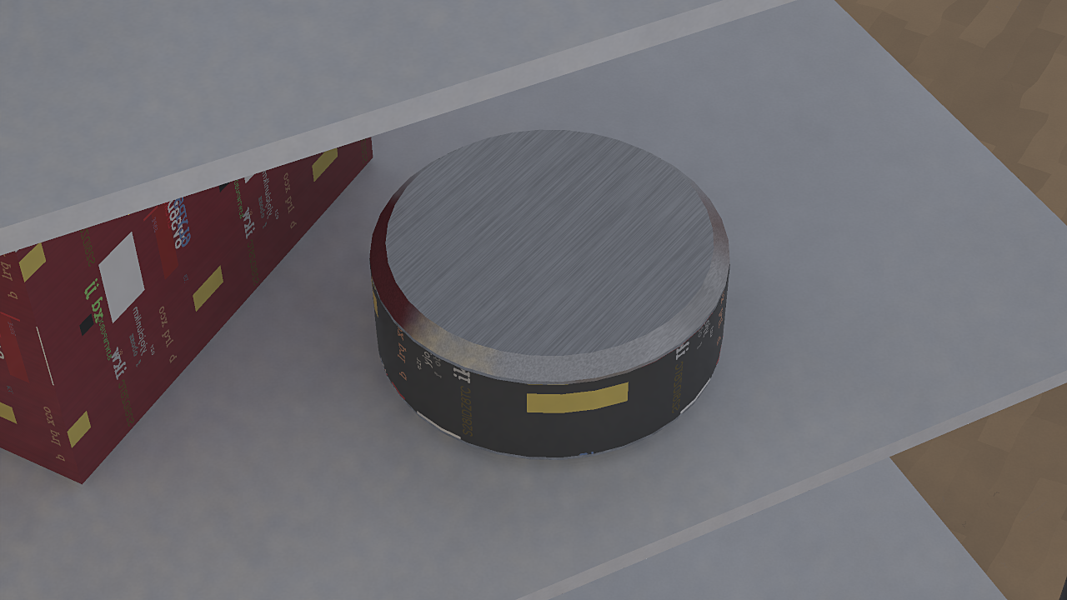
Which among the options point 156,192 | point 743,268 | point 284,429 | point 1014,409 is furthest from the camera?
point 1014,409

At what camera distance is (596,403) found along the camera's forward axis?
1.356 ft

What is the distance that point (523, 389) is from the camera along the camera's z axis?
40.9cm

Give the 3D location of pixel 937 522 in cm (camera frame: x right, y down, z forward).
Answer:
(13.2, 7.2, 60.1)

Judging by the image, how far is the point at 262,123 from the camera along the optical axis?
0.949 feet

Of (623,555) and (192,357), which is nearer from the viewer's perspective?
(623,555)

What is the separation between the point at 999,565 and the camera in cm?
59.5

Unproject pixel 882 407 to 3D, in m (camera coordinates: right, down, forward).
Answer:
(0.083, 0.026, 0.442)

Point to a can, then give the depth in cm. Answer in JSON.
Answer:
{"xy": [549, 293], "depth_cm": 42.0}

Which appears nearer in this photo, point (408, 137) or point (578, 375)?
point (578, 375)

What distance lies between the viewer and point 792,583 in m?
0.584

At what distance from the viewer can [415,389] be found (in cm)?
42.9

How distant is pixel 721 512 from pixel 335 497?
8.8cm

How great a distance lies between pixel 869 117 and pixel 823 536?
15.1 centimetres

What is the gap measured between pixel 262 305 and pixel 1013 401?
18.7cm

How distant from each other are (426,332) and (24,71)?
13.7cm

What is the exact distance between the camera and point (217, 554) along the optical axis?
1.352 ft

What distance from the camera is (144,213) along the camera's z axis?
0.411 m
